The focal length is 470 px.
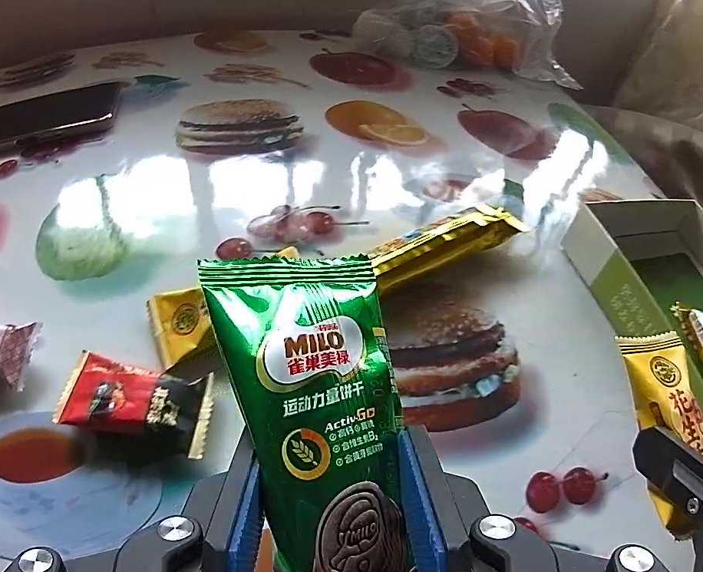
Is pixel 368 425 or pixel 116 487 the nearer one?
pixel 368 425

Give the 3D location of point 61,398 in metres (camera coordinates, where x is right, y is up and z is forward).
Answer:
(-0.120, -0.045, 0.165)

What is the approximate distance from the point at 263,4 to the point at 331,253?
0.391 meters

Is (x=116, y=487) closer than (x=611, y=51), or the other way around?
(x=116, y=487)

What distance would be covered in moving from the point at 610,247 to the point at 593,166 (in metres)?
0.168

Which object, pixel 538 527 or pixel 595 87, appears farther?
pixel 595 87

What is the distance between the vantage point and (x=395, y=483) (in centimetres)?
10.8

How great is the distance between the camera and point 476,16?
0.409 metres

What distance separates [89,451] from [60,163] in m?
0.216

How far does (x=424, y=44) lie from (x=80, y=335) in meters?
0.417

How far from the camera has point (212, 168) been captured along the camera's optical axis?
11.33 inches

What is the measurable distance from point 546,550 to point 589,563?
0.010 meters

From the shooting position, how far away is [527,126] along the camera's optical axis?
397 mm

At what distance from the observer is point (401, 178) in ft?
1.004

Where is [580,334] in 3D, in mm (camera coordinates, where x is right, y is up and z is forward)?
(128, -25, 241)

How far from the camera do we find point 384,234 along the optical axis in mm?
267

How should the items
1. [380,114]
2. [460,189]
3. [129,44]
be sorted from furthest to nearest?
[129,44] > [380,114] > [460,189]

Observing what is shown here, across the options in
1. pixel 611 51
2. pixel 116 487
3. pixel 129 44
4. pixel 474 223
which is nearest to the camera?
pixel 116 487

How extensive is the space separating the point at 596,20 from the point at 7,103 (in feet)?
2.507

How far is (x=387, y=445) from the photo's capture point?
0.111m

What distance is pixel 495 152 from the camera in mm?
351

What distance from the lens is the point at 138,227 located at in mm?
246

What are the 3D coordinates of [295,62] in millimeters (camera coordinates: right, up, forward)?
(-51, 214, 413)
